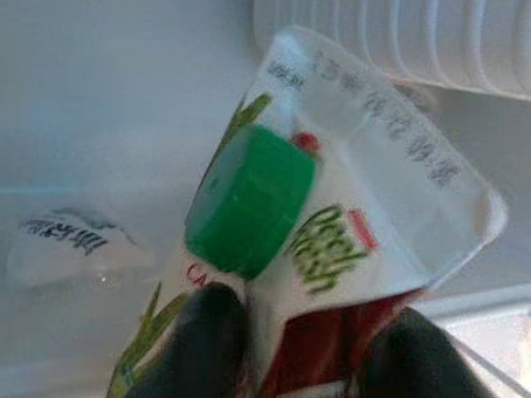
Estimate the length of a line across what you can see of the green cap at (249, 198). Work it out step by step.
Real size ≈ 2.5 cm
Endpoints: (214, 265), (282, 139)
Size in pixels = √((282 − 214)² + (265 − 139)²) = 143 px
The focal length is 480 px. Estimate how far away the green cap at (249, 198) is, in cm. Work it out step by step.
Distance from the camera = focal length × real size ÷ size in pixels = 480 × 2.5 ÷ 143 = 8.4 cm
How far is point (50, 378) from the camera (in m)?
0.144
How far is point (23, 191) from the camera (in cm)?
25.2
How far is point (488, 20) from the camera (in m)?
0.124
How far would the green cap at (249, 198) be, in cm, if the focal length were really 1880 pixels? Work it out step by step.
Distance from the camera = focal length × real size ÷ size in pixels = 1880 × 2.5 ÷ 143 = 32.9 cm
